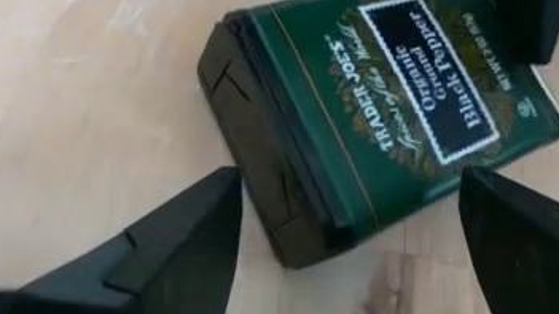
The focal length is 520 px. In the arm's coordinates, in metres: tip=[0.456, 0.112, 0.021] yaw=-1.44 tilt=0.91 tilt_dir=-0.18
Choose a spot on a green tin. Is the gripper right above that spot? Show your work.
Green tin: at (368, 91)
Spot straight below the gripper: (356, 192)
Gap right in the image ≈ 0.001 m
Gap up in the image ≈ 0.022 m
Image right, in the arm's axes = (cos(yaw), sin(yaw)) = (cos(-1.44), sin(-1.44)) = (0.130, -0.991)
Image up, in the arm's axes = (-sin(yaw), cos(yaw)) = (0.991, 0.130)
Move = gap right × image right + gap up × image up = 0.001 × (0.130, -0.991) + 0.022 × (0.991, 0.130) = (0.022, 0.002) m
Target = tip + move = (0.456, 0.112) + (0.022, 0.002) = (0.478, 0.114) m
Length of the move = √(0.022² + 0.002²) = 0.022 m
Lined up (within 0.02 m)? 0.022 ≥ 0.02, so no
